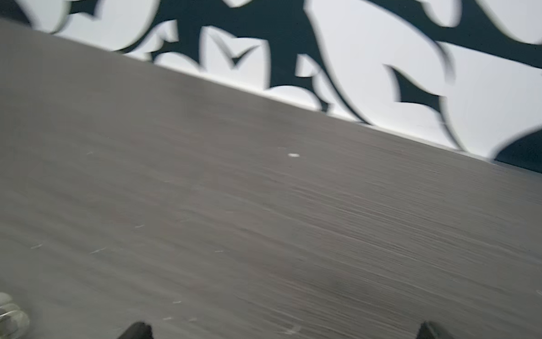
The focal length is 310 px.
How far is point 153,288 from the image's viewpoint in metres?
0.293

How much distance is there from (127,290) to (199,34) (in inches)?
15.78

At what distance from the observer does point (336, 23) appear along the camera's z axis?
0.437 m

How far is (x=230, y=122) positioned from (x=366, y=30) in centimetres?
23.4

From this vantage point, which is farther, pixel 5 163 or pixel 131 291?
pixel 5 163

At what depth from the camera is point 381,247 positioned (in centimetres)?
33.4

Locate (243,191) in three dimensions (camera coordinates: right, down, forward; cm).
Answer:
(-3.2, 2.4, 37.5)

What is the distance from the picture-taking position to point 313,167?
40.9 cm

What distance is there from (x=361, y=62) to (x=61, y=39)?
556 millimetres

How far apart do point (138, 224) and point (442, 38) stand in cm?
43.5

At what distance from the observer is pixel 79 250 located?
315 millimetres

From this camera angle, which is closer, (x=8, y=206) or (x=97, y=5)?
(x=8, y=206)

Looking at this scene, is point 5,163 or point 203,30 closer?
point 5,163

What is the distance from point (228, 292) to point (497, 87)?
42.9 centimetres

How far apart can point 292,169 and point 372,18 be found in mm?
227

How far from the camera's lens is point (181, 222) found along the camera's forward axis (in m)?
0.341

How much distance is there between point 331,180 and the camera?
394 mm

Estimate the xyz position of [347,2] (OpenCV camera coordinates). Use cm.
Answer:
(10.7, -21.7, 41.5)

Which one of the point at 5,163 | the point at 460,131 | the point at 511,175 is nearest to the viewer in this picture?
the point at 5,163

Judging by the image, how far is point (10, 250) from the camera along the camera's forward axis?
31.2 cm

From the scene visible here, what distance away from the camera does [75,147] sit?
407 millimetres

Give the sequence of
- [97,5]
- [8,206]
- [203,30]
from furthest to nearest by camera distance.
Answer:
1. [97,5]
2. [203,30]
3. [8,206]

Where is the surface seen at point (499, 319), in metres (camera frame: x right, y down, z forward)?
(0.222, 0.136, 0.288)
